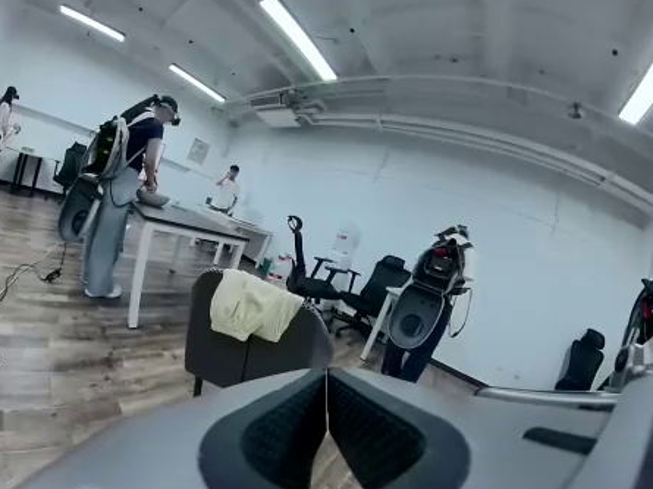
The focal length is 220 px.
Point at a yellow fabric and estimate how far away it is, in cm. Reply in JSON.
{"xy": [247, 306], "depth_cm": 43.3}
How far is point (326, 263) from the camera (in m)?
2.929
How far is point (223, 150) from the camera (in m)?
4.911
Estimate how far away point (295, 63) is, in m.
2.689
